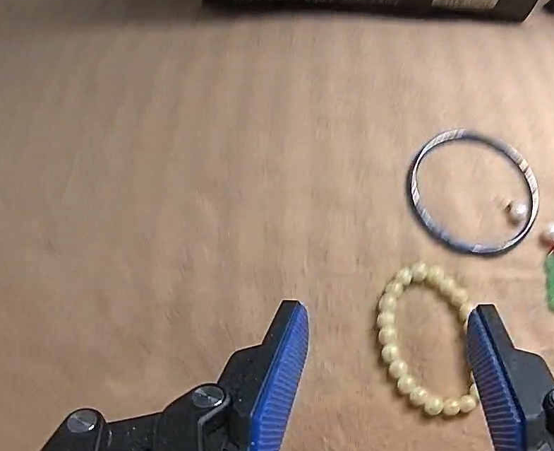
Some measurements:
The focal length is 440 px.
From this vantage point, how far off is pixel (431, 295) (millimetres)?
=> 187 mm
For this image, determine the depth of pixel (146, 295). Answer in millimetres.
=> 200 mm
What depth does the camera see pixel (154, 41) at (millimetres)?
=> 265 mm
If you measured from the camera, would pixel (342, 340) or pixel (211, 136) be closer?
=> Pixel (342, 340)
